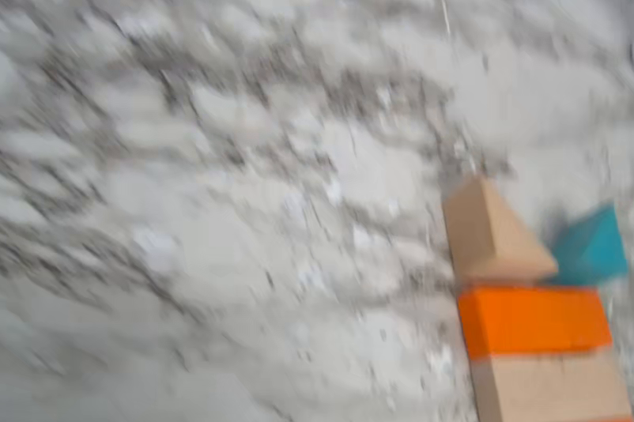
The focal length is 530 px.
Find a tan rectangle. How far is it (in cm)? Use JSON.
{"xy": [537, 393], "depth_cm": 22.8}
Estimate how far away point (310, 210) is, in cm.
22.0
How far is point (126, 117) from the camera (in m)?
0.194
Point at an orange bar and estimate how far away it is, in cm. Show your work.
Location: (517, 321)
Edges: (532, 288), (537, 353)
Apparent size = sqrt((537 - 532)^2 + (353 - 288)^2) = 65 px
Actual size ≈ 2.8 cm
Distance = focal length * actual size / apparent size = 530 * 2.8 / 65 = 22.8 cm
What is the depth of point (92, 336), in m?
0.164
